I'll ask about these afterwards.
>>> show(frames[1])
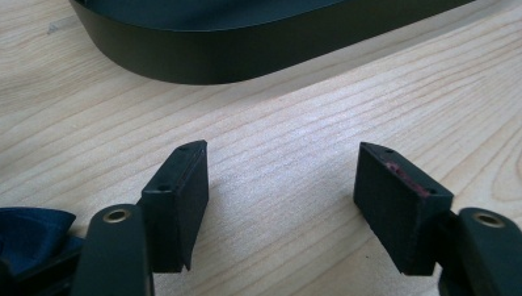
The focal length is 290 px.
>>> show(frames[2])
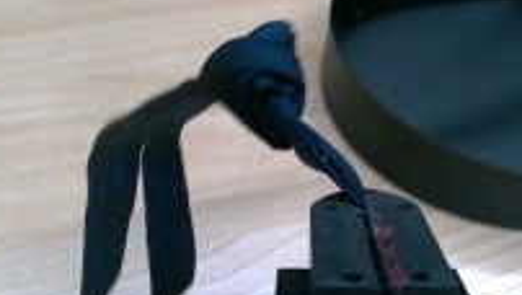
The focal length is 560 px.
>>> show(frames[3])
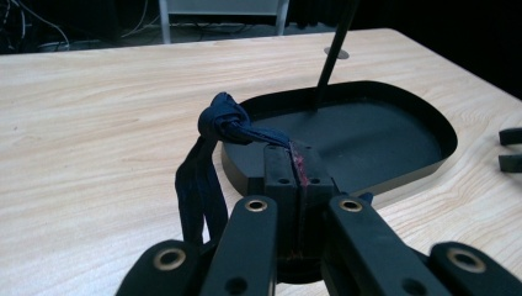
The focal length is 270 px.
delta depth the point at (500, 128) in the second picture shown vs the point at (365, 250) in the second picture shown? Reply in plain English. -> The point at (500, 128) in the second picture shown sits 14.5 centimeters further back.
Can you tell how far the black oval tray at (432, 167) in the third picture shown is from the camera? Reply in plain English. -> That's 28.9 centimeters.
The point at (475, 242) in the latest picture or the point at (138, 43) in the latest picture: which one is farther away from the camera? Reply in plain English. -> The point at (138, 43) in the latest picture.
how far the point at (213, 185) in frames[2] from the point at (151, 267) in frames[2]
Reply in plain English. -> approx 4.2 centimeters
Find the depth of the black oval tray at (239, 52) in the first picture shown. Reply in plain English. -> Around 12.0 centimeters.
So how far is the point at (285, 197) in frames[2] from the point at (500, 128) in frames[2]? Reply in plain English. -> Roughly 10.2 centimeters.
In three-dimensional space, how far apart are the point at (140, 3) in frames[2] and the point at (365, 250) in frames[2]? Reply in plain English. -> Roughly 22.1 centimeters.
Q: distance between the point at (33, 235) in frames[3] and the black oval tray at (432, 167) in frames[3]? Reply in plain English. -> roughly 37.3 centimeters
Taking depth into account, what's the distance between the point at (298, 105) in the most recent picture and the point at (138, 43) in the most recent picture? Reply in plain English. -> About 164.4 centimeters.
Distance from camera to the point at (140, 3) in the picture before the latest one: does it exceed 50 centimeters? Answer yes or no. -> no
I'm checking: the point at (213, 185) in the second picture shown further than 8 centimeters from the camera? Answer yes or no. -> yes
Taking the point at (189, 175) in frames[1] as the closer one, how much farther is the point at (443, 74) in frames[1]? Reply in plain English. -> I'd say 6.7 centimeters.
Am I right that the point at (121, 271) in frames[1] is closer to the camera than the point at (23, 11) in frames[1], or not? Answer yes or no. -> yes
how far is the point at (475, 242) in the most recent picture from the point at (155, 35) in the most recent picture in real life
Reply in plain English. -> 195.5 centimeters or so.
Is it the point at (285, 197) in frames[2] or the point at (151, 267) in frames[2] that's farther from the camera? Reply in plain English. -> The point at (285, 197) in frames[2] is the farther one.
